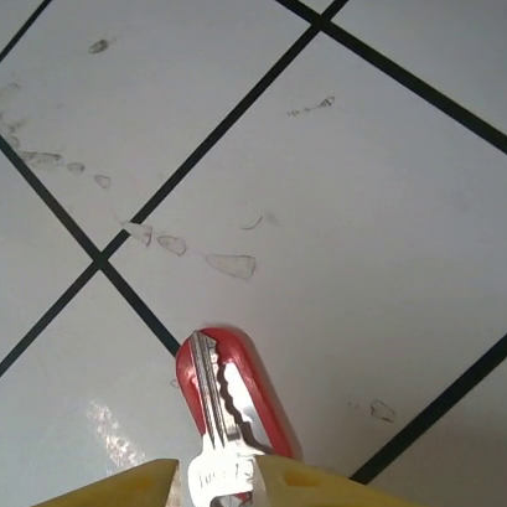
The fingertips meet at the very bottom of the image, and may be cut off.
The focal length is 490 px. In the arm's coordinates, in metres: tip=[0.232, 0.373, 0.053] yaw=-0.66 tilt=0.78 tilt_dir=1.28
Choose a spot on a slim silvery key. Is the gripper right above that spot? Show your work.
Slim silvery key: at (222, 415)
Going straight down, the gripper lands at: (267, 466)
Error right in the image ≈ -0.011 m
Error up in the image ≈ 0.013 m
Image right, in the arm's axes = (cos(yaw), sin(yaw)) = (cos(-0.66), sin(-0.66)) = (0.790, -0.613)
Image up, in the arm's axes = (-sin(yaw), cos(yaw)) = (0.613, 0.790)
Move = error right × image right + error up × image up = -0.011 × (0.790, -0.613) + 0.013 × (0.613, 0.790) = (-0.001, 0.017) m
New position = tip + move = (0.232, 0.373) + (-0.001, 0.017) = (0.231, 0.390) m
Distance to move = √((-0.001)² + 0.017²) = 0.017 m
Lined up (within 0.02 m)? 0.017 < 0.02, so yes
